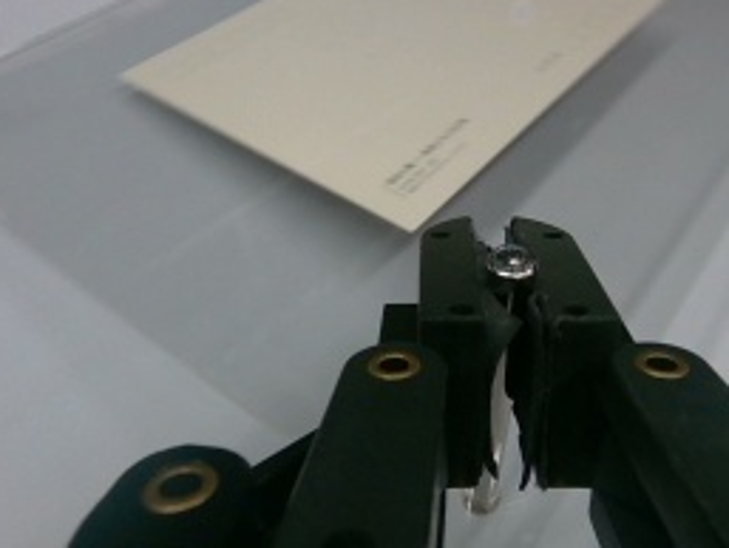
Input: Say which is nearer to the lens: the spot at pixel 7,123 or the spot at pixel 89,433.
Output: spot at pixel 89,433
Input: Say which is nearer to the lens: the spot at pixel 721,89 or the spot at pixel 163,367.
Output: spot at pixel 163,367
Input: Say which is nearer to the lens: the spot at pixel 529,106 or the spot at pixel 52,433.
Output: spot at pixel 52,433
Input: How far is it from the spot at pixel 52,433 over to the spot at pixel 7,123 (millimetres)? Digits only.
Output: 122
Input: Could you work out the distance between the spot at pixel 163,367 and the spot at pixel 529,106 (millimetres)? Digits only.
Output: 162
